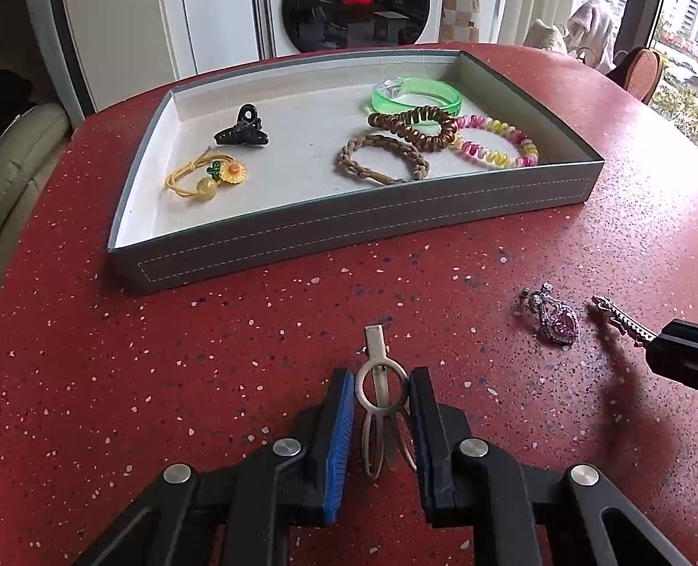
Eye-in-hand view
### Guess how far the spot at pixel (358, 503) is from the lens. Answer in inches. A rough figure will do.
Approximately 5 inches.

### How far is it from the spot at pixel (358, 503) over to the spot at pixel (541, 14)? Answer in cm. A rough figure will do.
Roughly 133 centimetres.

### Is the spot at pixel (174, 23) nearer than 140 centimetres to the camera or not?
yes

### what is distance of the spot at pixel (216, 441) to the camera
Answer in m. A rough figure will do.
I'd estimate 0.13 metres.

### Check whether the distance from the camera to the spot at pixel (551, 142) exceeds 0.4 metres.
no

